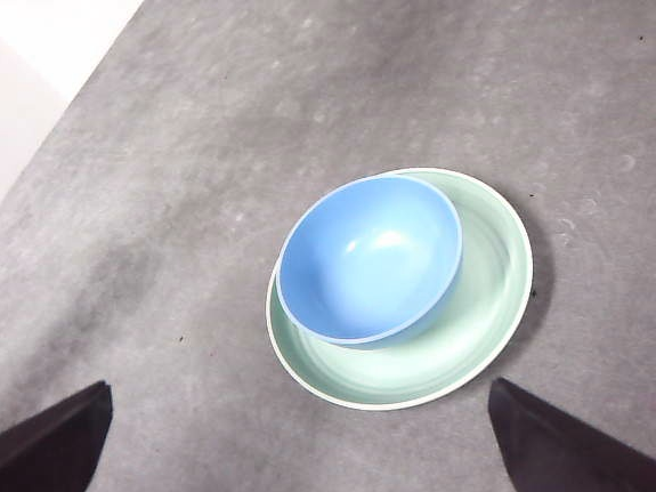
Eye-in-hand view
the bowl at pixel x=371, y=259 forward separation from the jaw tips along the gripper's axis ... 29.1 cm
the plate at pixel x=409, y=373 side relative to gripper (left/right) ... Right
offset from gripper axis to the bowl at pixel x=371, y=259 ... Right: 5.8 cm and down: 7.0 cm
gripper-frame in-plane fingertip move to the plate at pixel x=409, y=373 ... Right: 7.5 cm and down: 12.3 cm
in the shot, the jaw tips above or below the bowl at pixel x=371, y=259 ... Below
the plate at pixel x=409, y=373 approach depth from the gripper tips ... 20.4 cm
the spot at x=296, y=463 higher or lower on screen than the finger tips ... Lower
